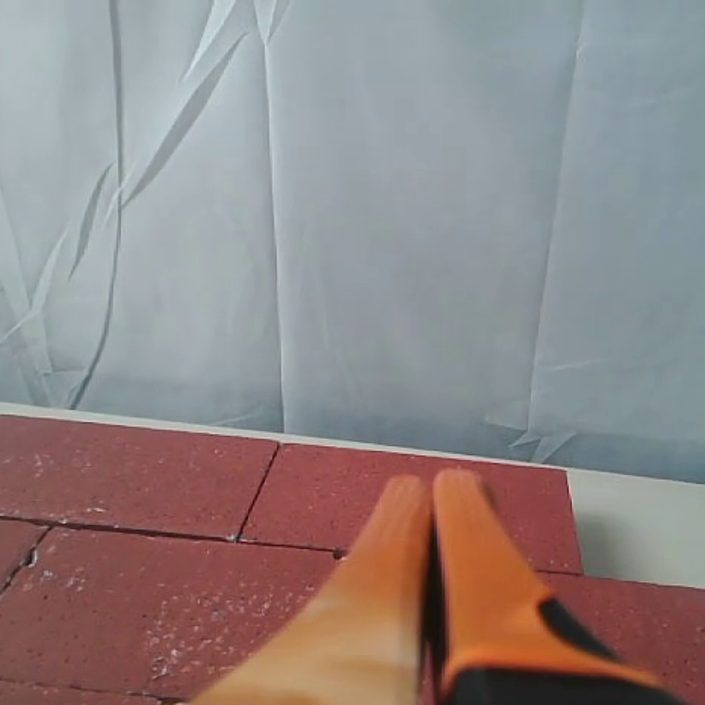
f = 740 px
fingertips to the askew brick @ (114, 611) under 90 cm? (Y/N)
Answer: Y
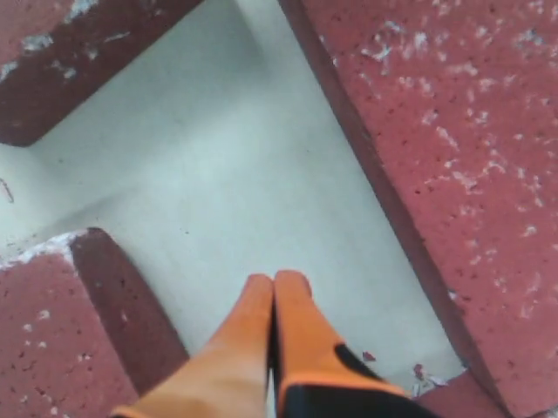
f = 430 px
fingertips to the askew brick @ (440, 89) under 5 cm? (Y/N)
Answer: N
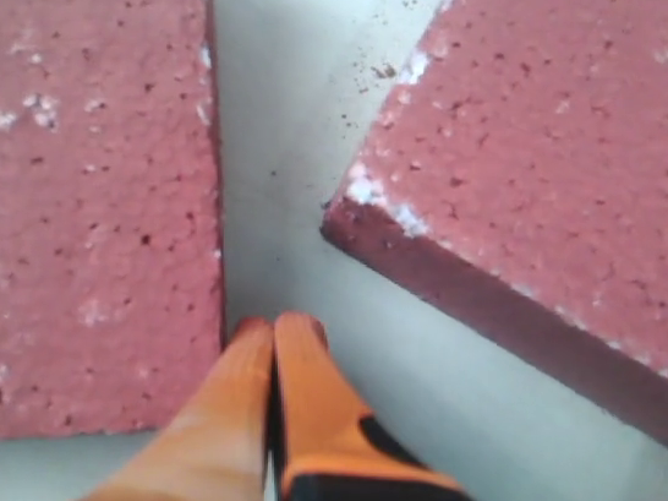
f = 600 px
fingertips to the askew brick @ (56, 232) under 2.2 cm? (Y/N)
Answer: N
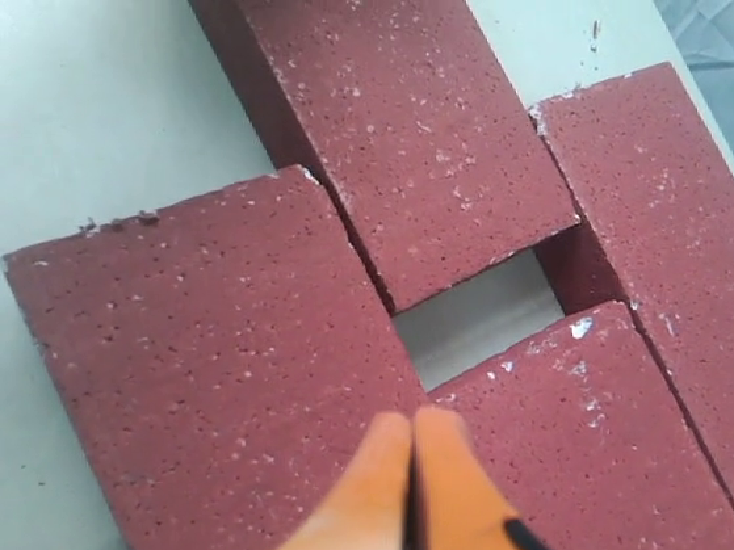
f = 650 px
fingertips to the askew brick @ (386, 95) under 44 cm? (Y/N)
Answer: Y
